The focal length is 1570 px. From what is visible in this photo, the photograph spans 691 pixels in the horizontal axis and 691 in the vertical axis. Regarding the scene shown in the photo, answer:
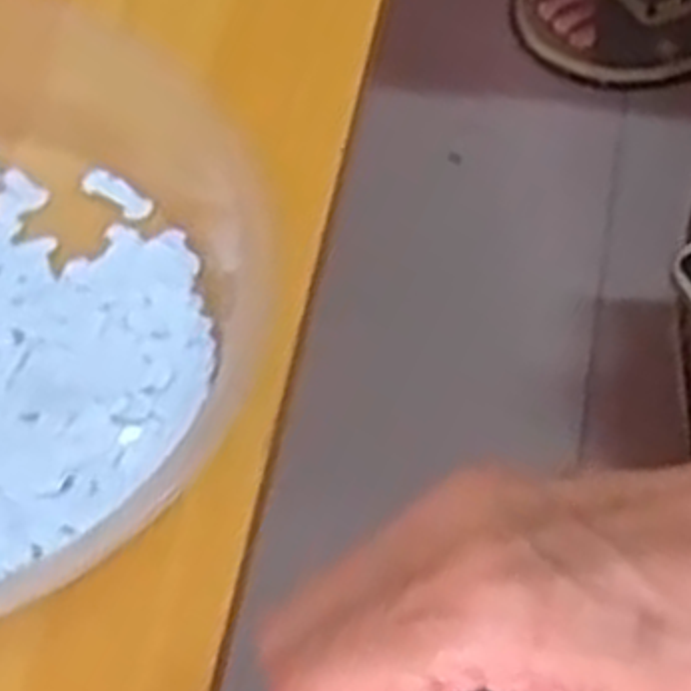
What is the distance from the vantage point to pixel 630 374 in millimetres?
978

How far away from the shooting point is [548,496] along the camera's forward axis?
0.31 m

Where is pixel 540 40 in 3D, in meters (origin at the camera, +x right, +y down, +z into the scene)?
(0.139, -0.219, 1.111)

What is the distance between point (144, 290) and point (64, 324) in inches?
0.90

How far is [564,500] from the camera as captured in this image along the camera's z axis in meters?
0.31

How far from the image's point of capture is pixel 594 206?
105.3cm

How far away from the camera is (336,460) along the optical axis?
99.6 centimetres

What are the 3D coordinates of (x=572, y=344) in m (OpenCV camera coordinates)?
(0.145, -0.001, 0.993)

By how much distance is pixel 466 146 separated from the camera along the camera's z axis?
1076mm

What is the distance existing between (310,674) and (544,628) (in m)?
0.04

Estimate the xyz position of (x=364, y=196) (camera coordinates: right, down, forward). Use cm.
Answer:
(1.3, -9.9, 104.2)

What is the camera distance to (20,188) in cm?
46.3

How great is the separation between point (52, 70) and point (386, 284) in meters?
0.56

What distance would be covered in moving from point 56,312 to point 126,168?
5.1 centimetres

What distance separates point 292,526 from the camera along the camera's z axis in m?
0.98

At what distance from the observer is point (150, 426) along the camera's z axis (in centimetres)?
41.2
